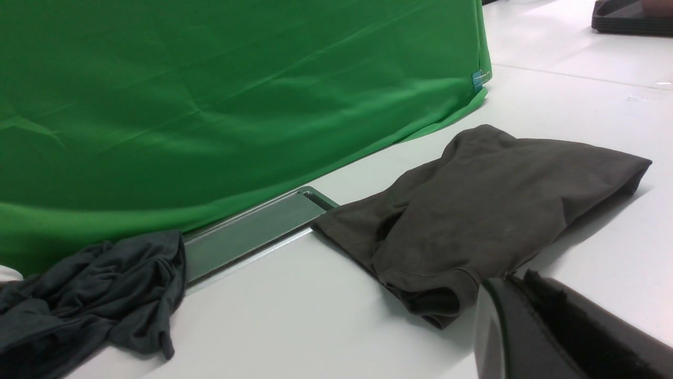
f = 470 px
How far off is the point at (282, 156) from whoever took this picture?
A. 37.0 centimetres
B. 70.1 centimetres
B

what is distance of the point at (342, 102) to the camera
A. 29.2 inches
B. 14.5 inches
A

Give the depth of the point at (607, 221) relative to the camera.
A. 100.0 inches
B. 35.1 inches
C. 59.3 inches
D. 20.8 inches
D

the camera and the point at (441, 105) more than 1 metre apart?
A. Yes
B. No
B

